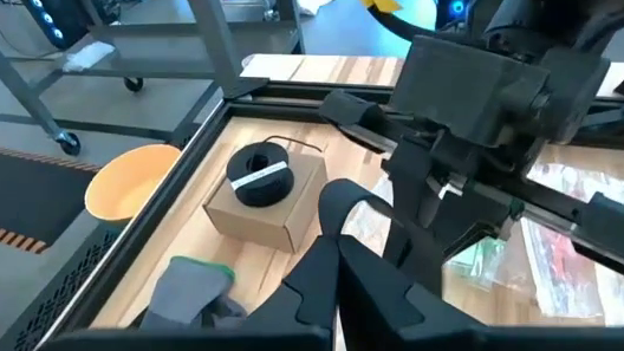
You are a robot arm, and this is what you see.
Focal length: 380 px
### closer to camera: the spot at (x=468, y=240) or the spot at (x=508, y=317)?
The spot at (x=468, y=240)

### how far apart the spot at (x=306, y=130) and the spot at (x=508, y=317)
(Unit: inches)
Roughly 13.7 inches

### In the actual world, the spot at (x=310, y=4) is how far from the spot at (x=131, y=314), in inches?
Roughly 106.8 inches

